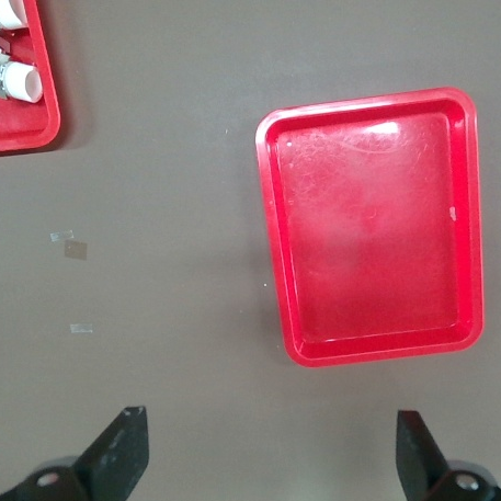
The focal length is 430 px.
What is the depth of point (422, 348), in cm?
56.1
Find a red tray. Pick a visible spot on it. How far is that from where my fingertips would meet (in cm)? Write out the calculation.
Where the fingertips would meet: pixel (276, 419), depth ≈ 16.4 cm
Red tray: pixel (371, 180), depth ≈ 54.2 cm
Ahead = object depth - fingertip depth = 54.2 - 16.4 = 37.8 cm
Right of the fingertips ≈ 9.6 cm
Down from the fingertips ≈ -16.8 cm
Straight-line distance = √(ahead² + right² + down²) = √(37.8² + 9.6² + (-16.8)²) = 42.5 cm
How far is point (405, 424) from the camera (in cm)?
13.7
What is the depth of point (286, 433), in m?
0.63
